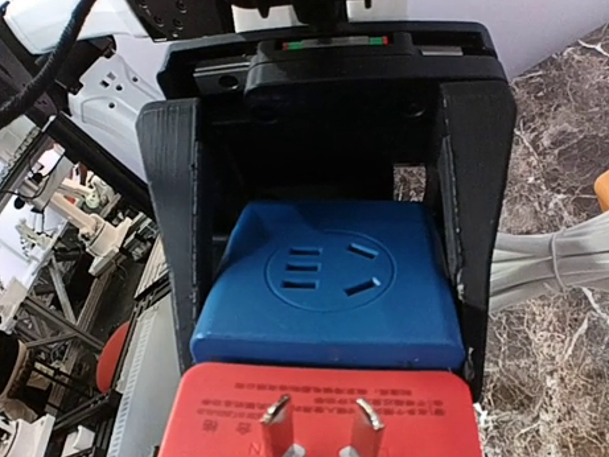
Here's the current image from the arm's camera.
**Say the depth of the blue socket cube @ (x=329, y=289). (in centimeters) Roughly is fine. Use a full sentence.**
The range from the camera to the blue socket cube @ (x=329, y=289) is 10cm.

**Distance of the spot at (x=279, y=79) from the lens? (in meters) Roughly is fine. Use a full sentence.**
The spot at (x=279, y=79) sits 0.11m from the camera.

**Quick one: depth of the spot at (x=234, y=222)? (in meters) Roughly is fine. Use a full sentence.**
Seen from the camera, the spot at (x=234, y=222) lies at a depth of 0.14m.

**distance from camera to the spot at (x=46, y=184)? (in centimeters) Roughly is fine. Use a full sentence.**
The distance from the camera to the spot at (x=46, y=184) is 75cm.

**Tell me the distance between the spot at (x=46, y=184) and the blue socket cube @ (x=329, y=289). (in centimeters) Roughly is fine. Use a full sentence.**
The vector from the spot at (x=46, y=184) to the blue socket cube @ (x=329, y=289) has a length of 82cm.

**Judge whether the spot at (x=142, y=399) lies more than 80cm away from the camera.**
nope

